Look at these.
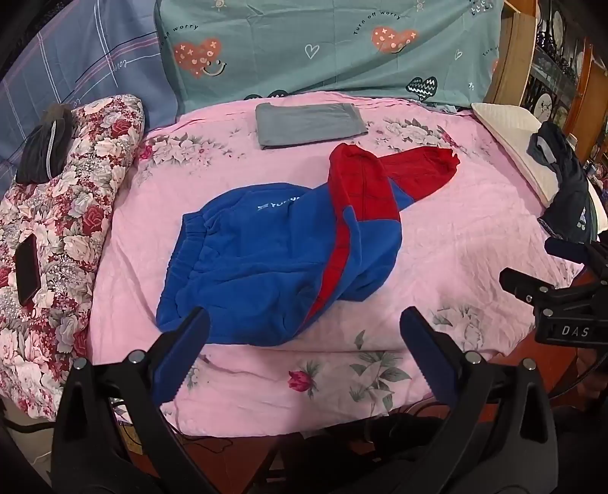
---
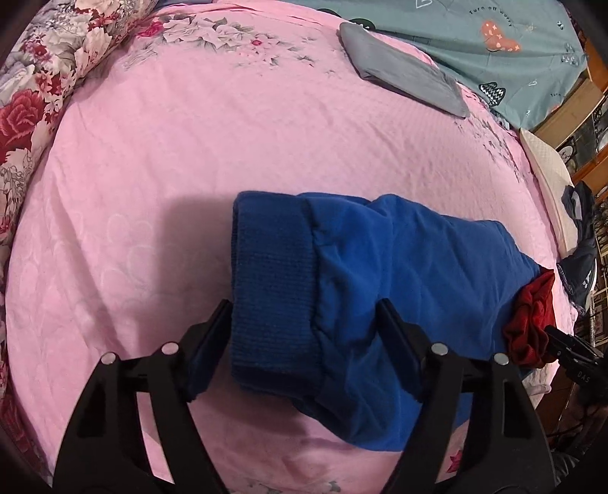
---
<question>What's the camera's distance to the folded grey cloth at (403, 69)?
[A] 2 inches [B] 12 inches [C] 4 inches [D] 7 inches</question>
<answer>B</answer>
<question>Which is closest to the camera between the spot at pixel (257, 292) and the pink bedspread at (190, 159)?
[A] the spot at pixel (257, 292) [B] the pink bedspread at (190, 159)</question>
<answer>A</answer>
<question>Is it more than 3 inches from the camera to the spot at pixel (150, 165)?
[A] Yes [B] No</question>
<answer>A</answer>
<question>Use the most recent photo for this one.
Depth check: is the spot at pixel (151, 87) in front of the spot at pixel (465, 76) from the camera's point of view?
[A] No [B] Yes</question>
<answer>B</answer>
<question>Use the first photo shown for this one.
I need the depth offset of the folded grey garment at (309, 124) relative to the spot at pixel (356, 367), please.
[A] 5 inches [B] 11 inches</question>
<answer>B</answer>
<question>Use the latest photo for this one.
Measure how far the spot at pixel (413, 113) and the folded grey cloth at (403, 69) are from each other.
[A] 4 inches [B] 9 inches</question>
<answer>A</answer>
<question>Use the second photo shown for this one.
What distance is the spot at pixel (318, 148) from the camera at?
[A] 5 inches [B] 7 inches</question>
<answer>B</answer>
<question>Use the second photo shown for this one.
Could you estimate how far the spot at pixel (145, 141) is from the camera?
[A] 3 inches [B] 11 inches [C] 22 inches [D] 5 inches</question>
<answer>D</answer>
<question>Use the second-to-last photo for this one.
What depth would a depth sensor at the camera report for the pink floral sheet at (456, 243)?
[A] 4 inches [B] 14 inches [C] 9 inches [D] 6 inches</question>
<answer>B</answer>
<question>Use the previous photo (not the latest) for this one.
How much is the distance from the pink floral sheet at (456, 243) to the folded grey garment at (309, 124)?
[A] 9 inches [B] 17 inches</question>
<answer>B</answer>
